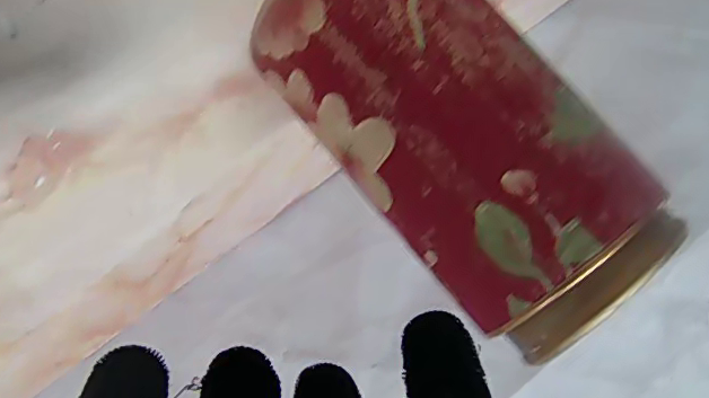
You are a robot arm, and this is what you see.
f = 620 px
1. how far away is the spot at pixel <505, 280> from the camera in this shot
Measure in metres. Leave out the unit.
0.241
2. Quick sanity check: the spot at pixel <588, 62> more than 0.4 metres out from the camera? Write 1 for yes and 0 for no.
1
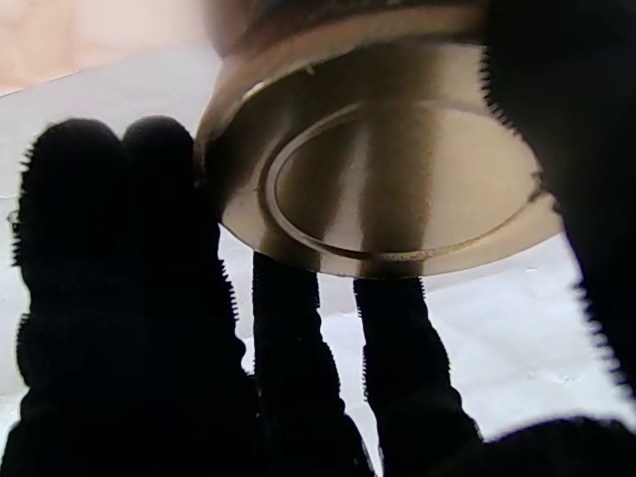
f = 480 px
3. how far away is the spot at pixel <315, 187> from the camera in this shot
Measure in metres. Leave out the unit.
0.104
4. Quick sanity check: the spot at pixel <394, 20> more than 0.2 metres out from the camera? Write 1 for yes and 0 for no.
0
